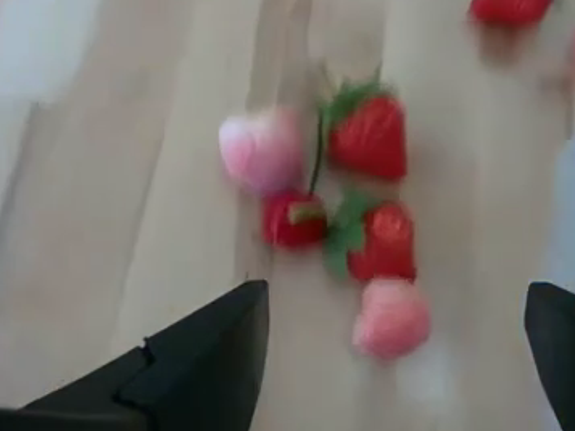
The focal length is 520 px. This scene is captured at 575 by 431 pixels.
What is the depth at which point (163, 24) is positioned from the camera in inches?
9.61

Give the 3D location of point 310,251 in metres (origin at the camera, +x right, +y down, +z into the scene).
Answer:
(0.009, 0.014, 0.205)

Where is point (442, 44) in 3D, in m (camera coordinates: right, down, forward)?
(0.072, -0.080, 0.235)

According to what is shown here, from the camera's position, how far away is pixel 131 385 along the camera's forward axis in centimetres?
6.6

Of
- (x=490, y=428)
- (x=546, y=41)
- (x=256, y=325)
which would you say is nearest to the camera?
(x=256, y=325)

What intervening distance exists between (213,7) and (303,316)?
149mm

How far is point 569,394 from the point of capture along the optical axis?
0.084 meters

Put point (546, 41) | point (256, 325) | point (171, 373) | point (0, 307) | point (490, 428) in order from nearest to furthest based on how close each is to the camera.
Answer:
point (171, 373) < point (256, 325) < point (490, 428) < point (0, 307) < point (546, 41)

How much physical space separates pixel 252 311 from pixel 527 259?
0.148 m

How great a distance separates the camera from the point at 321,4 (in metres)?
0.244

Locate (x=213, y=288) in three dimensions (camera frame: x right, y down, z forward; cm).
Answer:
(-2.7, 2.8, 20.3)

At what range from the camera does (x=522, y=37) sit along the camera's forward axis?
233 millimetres

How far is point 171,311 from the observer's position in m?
0.201

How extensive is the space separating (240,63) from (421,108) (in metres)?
0.082

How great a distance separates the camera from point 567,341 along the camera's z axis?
3.32 inches

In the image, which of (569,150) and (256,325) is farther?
(569,150)

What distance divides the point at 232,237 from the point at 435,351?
0.089 meters

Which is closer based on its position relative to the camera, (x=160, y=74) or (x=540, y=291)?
(x=540, y=291)

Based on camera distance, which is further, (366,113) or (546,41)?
(546,41)

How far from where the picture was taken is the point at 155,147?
8.83 inches

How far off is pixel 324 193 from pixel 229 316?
0.129 meters

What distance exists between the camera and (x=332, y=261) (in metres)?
0.191

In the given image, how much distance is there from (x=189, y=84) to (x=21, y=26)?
82mm
